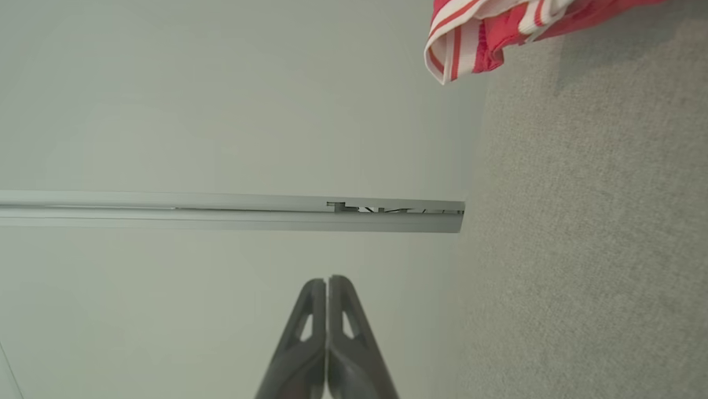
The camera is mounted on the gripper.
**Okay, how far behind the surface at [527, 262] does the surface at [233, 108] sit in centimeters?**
41.6 cm.

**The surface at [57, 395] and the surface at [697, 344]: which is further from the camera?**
The surface at [57, 395].

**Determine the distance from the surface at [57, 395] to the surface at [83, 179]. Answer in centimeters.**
59.1 cm.

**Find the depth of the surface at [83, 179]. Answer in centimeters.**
69.0 cm.

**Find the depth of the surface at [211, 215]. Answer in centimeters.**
73.5 cm.

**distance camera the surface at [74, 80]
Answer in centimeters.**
64.0 cm.

